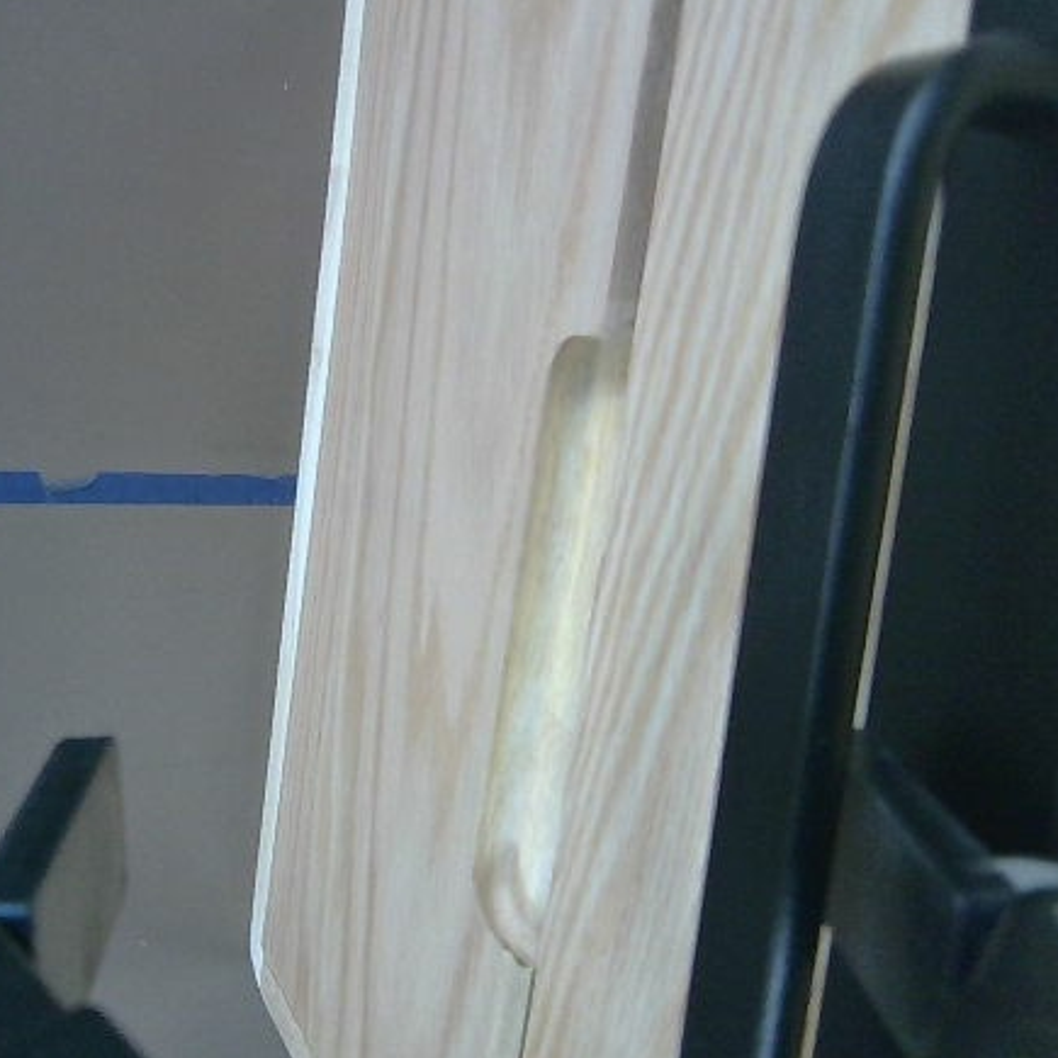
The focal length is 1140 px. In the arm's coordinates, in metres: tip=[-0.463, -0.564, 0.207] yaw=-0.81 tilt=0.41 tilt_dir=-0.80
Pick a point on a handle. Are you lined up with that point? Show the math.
Handle: pixel (538, 711)
Spot straight below the gripper: (160, 502)
Offset right in the picture ~ 0.044 m
Offset up in the picture ~ -0.020 m
Picture right, in the arm's axes = (cos(yaw), sin(yaw)) = (cos(-0.81), sin(-0.81)) = (0.689, -0.724)
Picture up, in the arm's axes = (-sin(yaw), cos(yaw)) = (0.724, 0.689)
Move = offset right * picture right + offset up * picture up = 0.044 * (0.689, -0.724) + (-0.020) * (0.724, 0.689) = (0.016, -0.046) m
Target = tip + move = (-0.463, -0.564) + (0.016, -0.046) = (-0.447, -0.610) m
Length of the move = sqrt(0.016**2 + (-0.046)**2) = 0.049 m
Lined up (within 0.02 m)? 0.049 >= 0.02, so no
